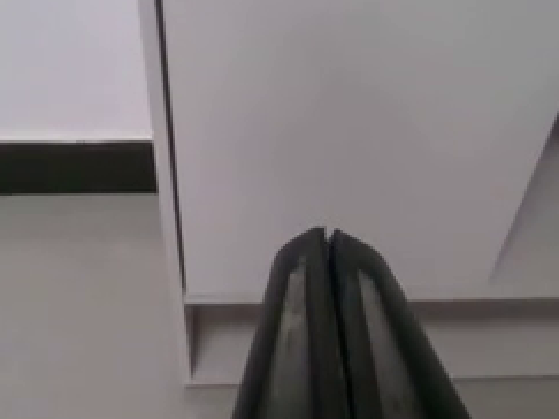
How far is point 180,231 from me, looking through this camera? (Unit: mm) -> 475 millimetres
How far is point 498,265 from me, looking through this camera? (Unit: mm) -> 573 millimetres
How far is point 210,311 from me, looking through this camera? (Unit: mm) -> 645 millimetres
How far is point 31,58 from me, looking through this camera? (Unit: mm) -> 649 millimetres
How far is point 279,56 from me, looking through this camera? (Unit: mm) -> 390 millimetres
